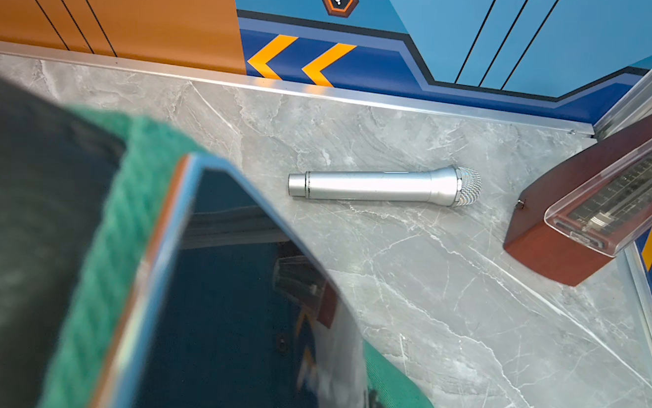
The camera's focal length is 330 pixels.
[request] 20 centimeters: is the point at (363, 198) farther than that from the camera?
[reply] Yes
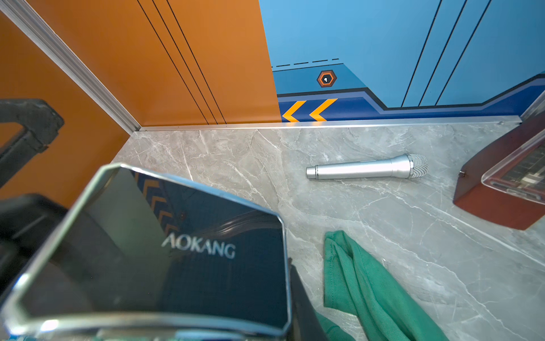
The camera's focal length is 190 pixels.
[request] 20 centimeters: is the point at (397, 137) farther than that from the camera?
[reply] Yes
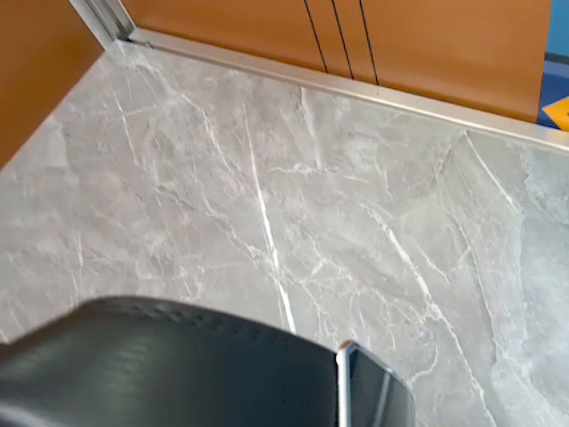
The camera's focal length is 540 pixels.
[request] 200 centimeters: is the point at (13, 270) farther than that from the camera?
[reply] No
